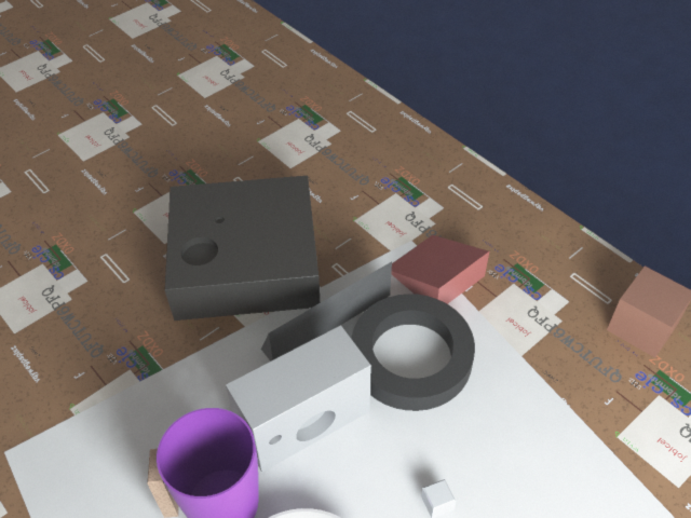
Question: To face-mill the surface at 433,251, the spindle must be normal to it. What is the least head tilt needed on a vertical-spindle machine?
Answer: 28 degrees

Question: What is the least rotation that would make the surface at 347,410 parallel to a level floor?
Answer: 90 degrees

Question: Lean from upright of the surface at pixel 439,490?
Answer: 90 degrees

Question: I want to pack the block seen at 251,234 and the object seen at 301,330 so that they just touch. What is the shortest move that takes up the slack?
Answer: 7 mm

